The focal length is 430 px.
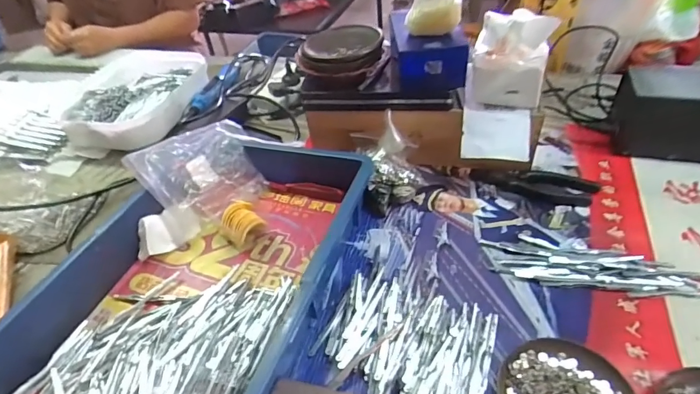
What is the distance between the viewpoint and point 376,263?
53.2 centimetres

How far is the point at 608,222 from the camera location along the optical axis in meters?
0.559

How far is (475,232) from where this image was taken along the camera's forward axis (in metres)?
0.562

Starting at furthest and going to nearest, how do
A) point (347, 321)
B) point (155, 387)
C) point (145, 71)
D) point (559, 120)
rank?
point (145, 71), point (559, 120), point (347, 321), point (155, 387)

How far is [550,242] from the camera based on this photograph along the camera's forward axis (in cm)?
54.5

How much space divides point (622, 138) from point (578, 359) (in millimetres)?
405

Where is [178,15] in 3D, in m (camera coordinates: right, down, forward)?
(-0.481, -0.508, 1.194)

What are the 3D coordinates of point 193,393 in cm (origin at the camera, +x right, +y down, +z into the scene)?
(-14.0, 17.6, 38.1)

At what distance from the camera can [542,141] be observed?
2.278 feet

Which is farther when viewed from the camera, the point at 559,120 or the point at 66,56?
the point at 66,56

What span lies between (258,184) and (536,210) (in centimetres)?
40.1

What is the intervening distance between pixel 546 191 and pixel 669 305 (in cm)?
20.5

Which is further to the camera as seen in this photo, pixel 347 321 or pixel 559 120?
pixel 559 120

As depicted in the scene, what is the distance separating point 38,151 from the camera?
804 mm

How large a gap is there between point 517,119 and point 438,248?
0.207 m

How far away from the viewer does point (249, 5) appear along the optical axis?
64.03 inches

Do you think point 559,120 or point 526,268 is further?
point 559,120

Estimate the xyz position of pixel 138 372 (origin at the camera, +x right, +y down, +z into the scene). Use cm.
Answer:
(-20.5, 17.0, 41.4)

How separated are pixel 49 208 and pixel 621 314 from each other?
770 millimetres

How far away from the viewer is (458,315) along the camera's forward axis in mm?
462

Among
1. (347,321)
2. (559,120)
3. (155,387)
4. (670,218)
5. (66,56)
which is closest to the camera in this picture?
(155,387)

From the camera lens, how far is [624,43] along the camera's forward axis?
806mm

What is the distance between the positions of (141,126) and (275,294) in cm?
44.5
